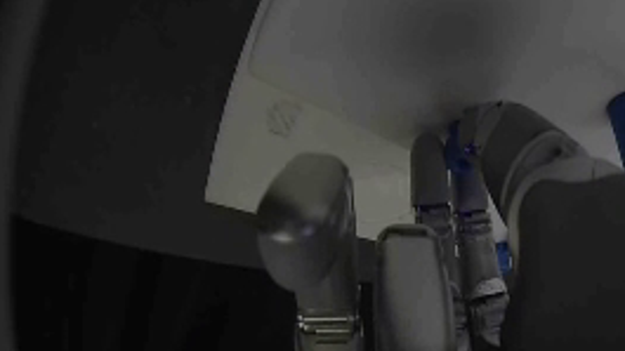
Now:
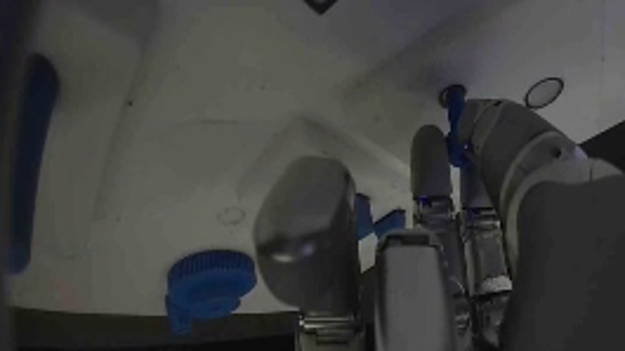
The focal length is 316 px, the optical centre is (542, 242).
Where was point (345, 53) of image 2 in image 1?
out of view
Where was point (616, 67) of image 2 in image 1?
out of view
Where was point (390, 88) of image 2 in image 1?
out of view
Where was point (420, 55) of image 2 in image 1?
out of view
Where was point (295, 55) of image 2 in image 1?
out of view
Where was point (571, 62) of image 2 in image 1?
out of view
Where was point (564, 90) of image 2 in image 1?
out of view
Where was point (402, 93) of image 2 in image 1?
out of view
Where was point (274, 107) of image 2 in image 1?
out of view
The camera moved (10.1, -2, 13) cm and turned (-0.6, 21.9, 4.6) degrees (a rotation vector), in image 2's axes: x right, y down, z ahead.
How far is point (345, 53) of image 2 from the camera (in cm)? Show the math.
In image 1: out of view, so can't triangulate
Estimated depth ≈ 9.0 cm
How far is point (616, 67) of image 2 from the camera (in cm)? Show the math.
In image 1: out of view, so can't triangulate
Estimated depth ≈ 17.9 cm
